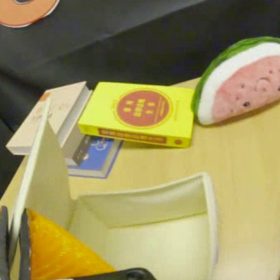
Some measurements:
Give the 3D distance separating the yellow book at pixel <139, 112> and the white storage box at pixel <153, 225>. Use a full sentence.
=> As the crow flies, the yellow book at pixel <139, 112> to the white storage box at pixel <153, 225> is 30.2 cm.
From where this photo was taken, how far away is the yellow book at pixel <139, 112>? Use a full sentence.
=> The camera sees the yellow book at pixel <139, 112> at a depth of 61.9 cm.
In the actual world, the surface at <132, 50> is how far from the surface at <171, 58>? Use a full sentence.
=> distance from the surface at <132, 50> to the surface at <171, 58> is roughly 13.3 cm
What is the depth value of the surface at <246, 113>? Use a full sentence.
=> The surface at <246, 113> lies at roughly 60.4 cm from the camera.
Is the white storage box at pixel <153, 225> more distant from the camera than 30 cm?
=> yep
